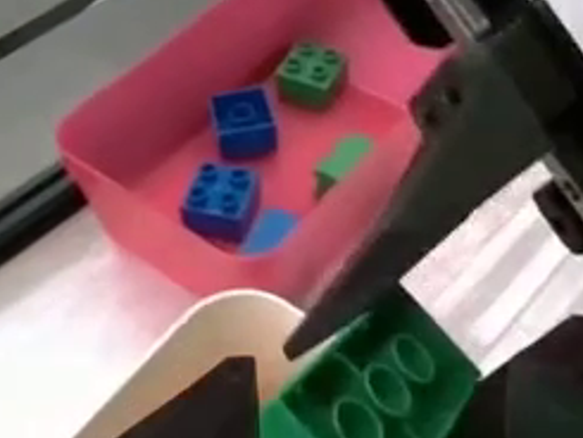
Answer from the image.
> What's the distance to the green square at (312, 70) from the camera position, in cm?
43 cm.
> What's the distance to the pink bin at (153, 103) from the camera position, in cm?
39 cm.
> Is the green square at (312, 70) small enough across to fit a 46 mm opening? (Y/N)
Y
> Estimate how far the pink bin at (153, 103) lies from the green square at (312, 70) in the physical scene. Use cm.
About 10 cm, straight-line.
